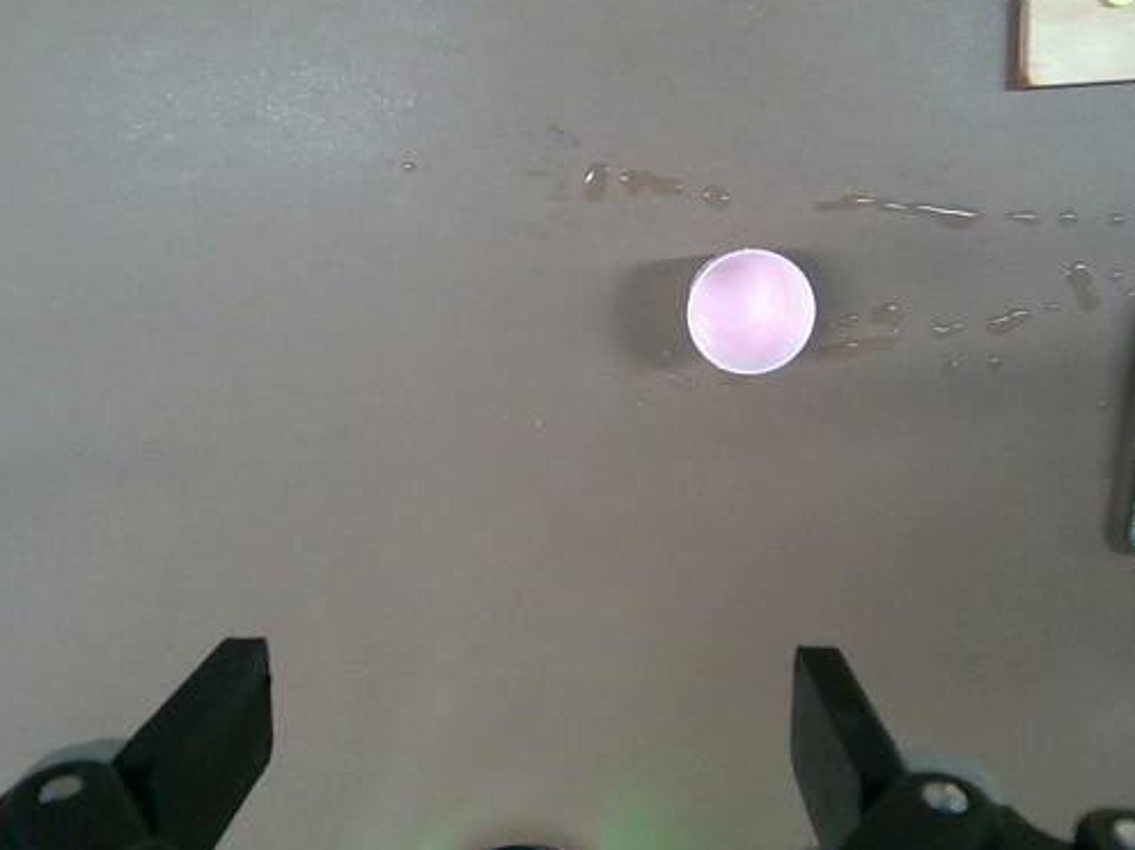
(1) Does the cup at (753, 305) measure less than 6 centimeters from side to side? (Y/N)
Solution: N
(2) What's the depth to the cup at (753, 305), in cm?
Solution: Around 58.8 centimeters.
